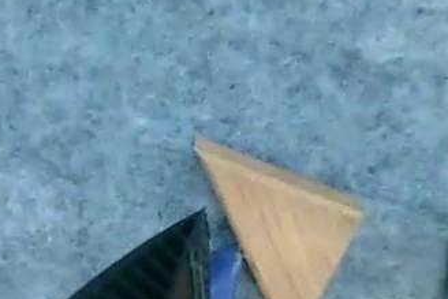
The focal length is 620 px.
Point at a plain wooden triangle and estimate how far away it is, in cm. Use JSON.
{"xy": [283, 228], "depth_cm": 11.3}
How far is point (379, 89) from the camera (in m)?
0.113
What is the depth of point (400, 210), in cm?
12.2
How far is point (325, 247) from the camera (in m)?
0.115
